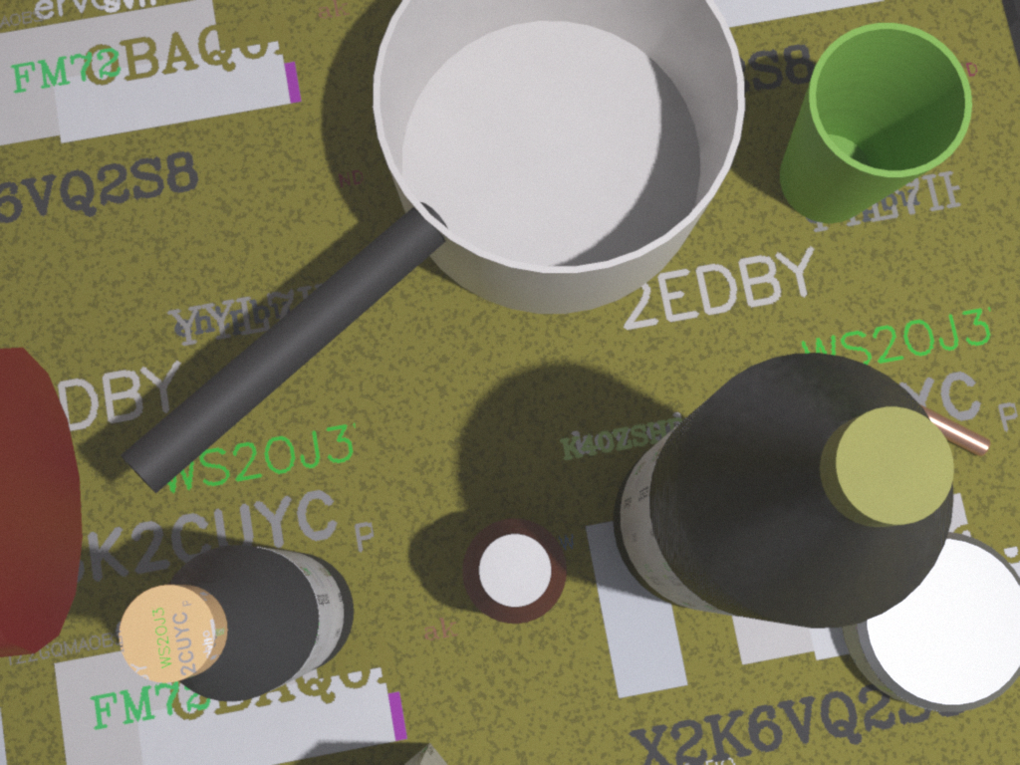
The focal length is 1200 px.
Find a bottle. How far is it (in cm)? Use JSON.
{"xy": [791, 497], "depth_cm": 33.7}
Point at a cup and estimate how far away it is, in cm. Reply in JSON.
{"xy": [874, 121], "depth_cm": 61.5}
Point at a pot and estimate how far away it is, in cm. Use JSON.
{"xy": [511, 173], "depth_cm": 63.7}
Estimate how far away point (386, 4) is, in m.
0.657
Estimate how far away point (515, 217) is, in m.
0.634
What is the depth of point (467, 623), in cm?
60.4
